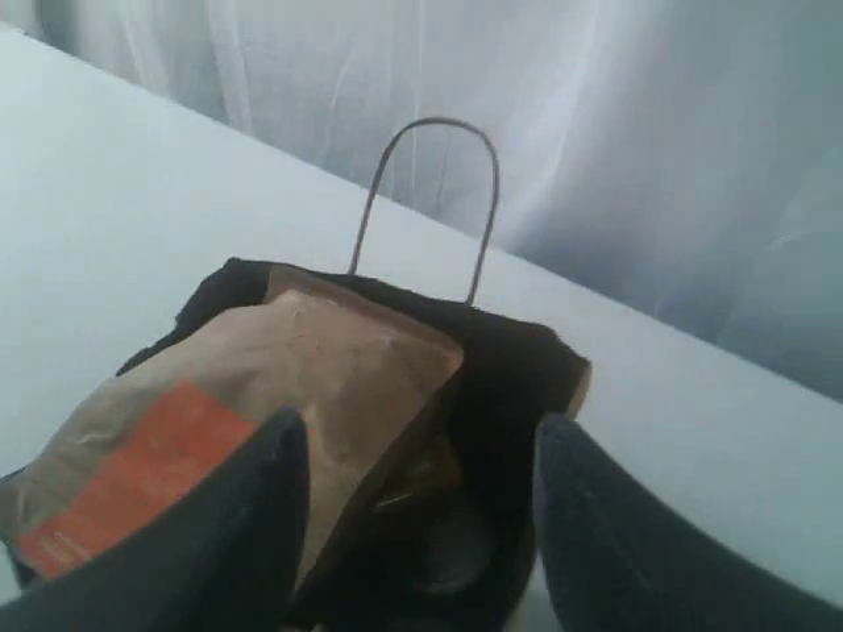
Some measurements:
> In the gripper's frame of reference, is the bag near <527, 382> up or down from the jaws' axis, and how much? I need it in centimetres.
The gripper's vertical error to the bag near <527, 382>, expressed in its own frame, is 10.0 centimetres down.
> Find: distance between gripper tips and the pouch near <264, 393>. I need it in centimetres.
Around 18.2 centimetres, I'd say.
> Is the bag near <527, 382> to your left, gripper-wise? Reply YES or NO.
NO
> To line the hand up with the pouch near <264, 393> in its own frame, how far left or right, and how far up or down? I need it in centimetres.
It's 6.7 centimetres to the left and 7.3 centimetres down.
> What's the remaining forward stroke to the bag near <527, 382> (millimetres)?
It's 211 millimetres.
